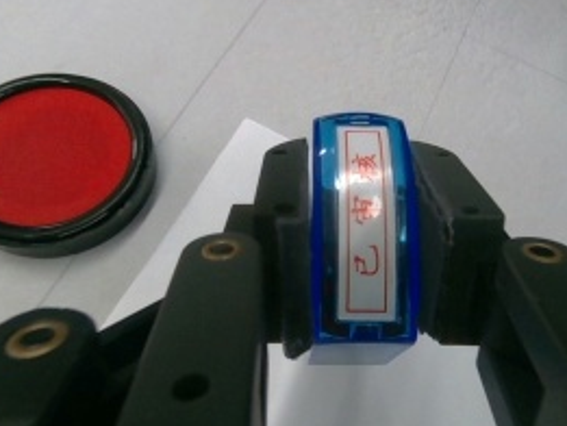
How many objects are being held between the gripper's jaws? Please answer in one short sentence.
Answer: One object is being held between the gripper's jaws.
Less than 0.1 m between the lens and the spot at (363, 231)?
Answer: Yes.
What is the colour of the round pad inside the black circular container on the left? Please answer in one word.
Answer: Red
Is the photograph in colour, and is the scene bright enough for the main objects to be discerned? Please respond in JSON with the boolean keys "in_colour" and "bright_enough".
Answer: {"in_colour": true, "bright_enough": true}
